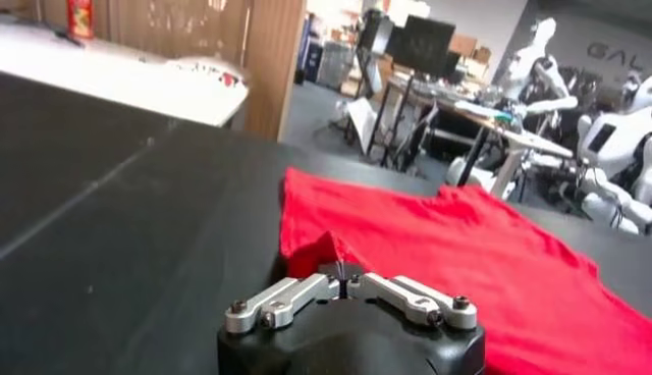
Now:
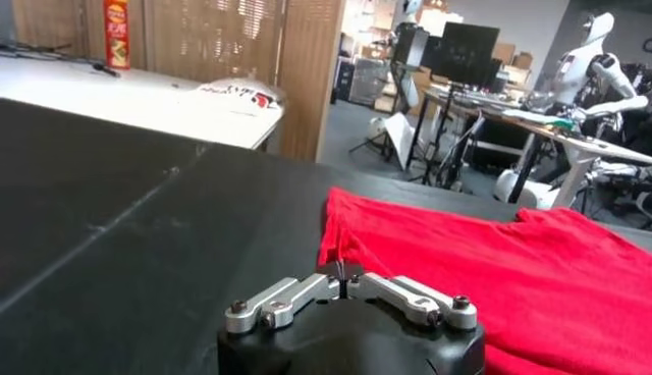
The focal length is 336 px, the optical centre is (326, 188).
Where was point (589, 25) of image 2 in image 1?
[534, 29]
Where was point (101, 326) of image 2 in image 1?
[106, 250]
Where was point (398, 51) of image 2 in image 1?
[364, 38]
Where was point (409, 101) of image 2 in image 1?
[373, 87]
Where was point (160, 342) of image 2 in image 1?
[151, 262]
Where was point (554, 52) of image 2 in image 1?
[510, 49]
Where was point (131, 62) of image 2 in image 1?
[95, 32]
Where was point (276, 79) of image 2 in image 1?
[242, 59]
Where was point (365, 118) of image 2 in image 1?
[330, 101]
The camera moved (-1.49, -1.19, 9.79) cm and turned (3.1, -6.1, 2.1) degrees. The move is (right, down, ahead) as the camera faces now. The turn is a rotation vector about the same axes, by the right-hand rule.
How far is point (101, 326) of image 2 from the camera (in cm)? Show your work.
Same point in image 1: (106, 250)
Lens distortion: small
Without the rotation = (106, 250) rotated by (-3.1, 6.1, -2.1) degrees = (154, 272)
Disparity in y = 272 − 326 = -54 px
Pixels from centre = 272 − 188 = 84 px
Depth = (focal length × move down − pixels from centre × move ahead) ÷ disparity = (336 × (-1.19) − 84 × 9.79) ÷ (-54) = (-399.84 − 822.36) ÷ (-54) = -1222.2 ÷ (-54) = 22.6 cm
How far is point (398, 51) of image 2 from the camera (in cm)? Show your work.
Same point in image 1: (364, 38)
Lens distortion: small
Without the rotation = (364, 38) rotated by (-3.1, 6.1, -2.1) degrees = (394, 55)
Disparity in x = 394 − 398 = -4 px, too small to triangulate
Depth ≈ 293.5 cm
